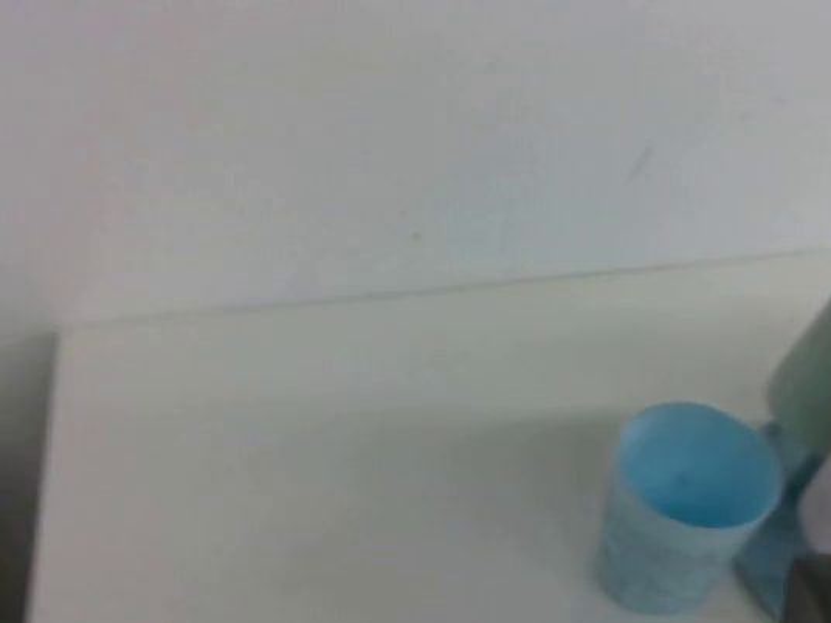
What's the biggest dimension of the light blue cup (mm)? -> 104
How far is the light blue cup from where the picture was taken (mm)? -> 489
will need to grip the light blue cup, how wide is it
Report lengths in mm. -> 69
